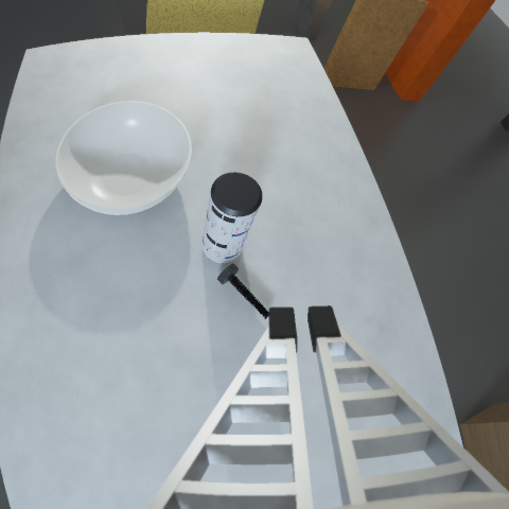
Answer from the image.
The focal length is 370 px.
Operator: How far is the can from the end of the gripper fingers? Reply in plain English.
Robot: It's 23.0 centimetres.
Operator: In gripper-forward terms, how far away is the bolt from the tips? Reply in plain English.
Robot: Estimated 28.2 centimetres.
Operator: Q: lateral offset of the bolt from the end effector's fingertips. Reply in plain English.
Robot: About 4.8 centimetres to the left.
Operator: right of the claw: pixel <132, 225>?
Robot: no
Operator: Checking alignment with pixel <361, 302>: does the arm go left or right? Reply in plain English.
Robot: Should be right.
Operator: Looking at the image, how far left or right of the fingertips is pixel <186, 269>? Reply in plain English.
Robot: Estimate: 11.9 centimetres to the left.
